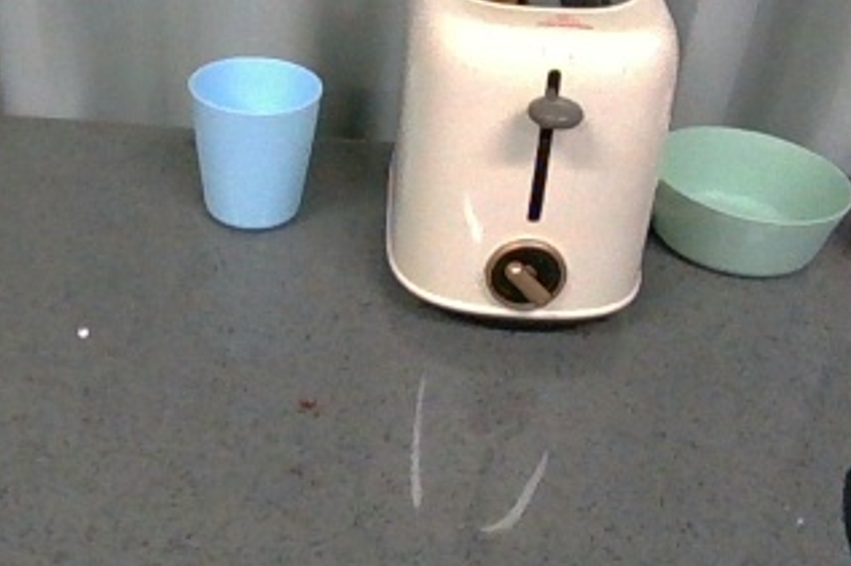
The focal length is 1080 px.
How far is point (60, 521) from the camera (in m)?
0.441
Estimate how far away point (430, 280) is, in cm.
55.5
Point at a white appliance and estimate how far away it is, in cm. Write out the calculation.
Position in the image: (535, 100)
Endpoints: (403, 104), (665, 134)
Apparent size = √((665 − 403)² + (134 − 104)²) = 264 px
Physical size ≈ 12.5 cm
Distance from the camera = focal length × physical size ÷ apparent size = 1080 × 12.5 ÷ 264 = 51.1 cm
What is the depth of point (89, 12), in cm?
74.1
